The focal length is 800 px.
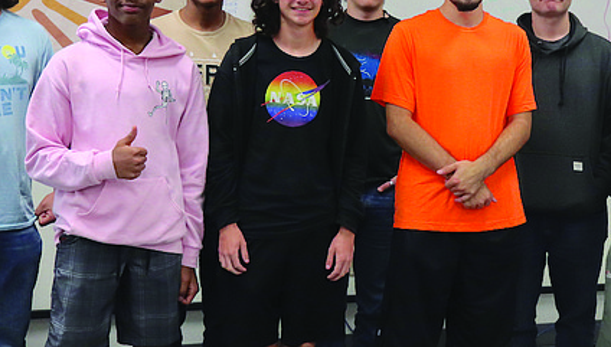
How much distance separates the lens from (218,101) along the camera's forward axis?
2258mm

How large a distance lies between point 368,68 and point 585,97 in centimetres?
75

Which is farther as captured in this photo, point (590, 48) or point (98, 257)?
point (590, 48)

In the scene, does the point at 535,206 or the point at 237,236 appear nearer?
the point at 237,236

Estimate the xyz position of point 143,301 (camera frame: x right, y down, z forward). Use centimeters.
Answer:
(-44, 34, 217)

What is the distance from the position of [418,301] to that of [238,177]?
654 mm

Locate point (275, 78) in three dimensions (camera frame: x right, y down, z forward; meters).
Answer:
(-0.08, -0.27, 2.25)

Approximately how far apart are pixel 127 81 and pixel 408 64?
0.81m

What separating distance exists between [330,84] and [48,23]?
60.6 inches

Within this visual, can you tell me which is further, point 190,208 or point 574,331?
point 574,331

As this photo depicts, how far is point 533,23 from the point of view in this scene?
9.13ft

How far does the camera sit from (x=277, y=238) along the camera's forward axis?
7.40 ft

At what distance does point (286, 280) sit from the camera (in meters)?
2.31

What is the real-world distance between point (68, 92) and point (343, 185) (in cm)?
81

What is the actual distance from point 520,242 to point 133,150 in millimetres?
1343

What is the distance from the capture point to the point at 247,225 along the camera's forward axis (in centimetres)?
227

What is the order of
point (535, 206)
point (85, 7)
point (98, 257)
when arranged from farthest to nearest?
point (85, 7)
point (535, 206)
point (98, 257)

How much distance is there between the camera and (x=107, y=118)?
210 cm

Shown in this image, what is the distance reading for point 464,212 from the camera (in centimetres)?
233

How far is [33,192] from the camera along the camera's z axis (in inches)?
131

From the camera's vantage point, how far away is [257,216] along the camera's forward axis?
7.41 feet

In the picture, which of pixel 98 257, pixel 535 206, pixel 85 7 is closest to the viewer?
pixel 98 257

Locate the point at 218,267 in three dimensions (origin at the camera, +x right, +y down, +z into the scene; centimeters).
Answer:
(-26, 28, 241)
